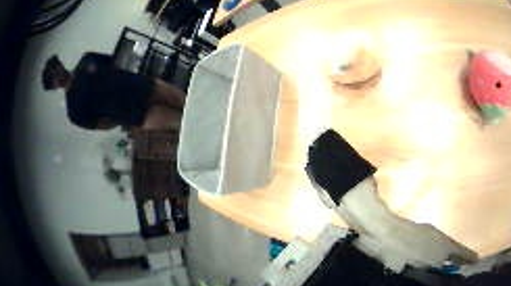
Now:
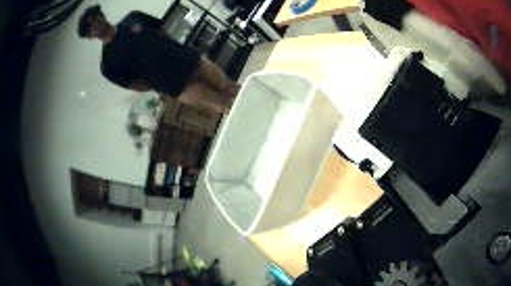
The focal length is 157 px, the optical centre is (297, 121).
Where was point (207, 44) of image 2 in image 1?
[160, 71]
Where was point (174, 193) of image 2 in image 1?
[170, 228]
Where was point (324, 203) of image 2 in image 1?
[289, 153]
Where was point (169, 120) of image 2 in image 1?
[143, 154]
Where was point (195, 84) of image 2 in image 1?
[155, 108]
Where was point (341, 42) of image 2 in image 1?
[272, 20]
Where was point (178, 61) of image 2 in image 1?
[135, 89]
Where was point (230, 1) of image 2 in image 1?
[173, 24]
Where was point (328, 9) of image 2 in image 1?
out of view
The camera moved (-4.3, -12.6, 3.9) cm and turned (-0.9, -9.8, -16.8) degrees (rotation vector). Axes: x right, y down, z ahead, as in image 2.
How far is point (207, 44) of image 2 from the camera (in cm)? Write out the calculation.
Match in image 1: (160, 71)
Lens distortion: too large to triangulate
Depth by eye ≈ 218.6 cm
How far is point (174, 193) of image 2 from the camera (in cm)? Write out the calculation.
Match in image 1: (170, 228)
Lens distortion: too large to triangulate
Depth by eye ≈ 188.8 cm
